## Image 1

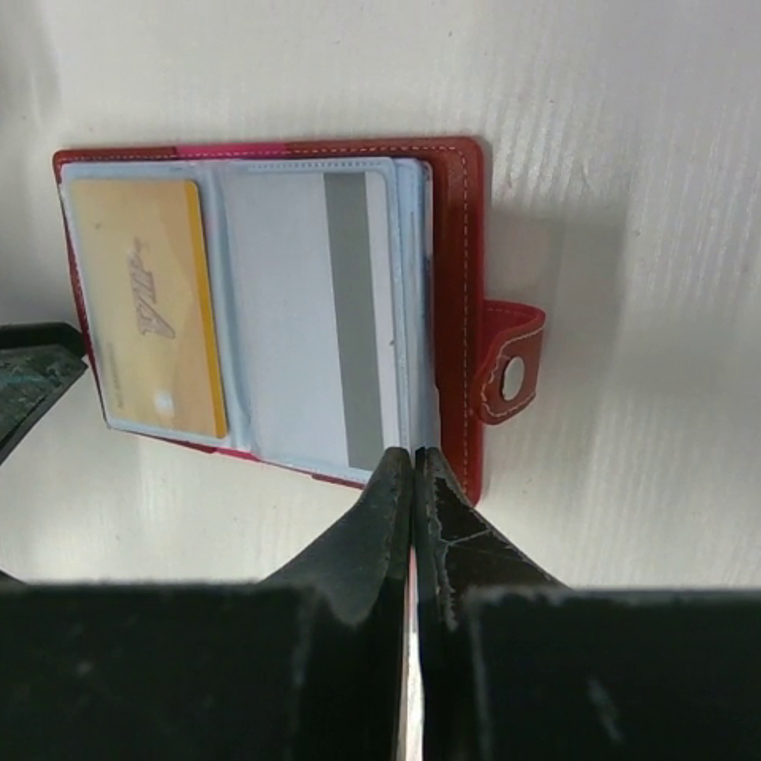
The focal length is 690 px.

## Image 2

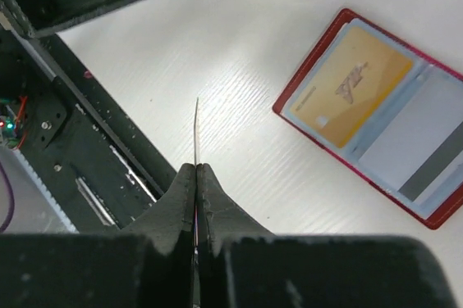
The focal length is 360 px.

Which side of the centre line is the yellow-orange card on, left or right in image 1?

left

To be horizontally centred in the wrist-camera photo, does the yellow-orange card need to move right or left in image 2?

left

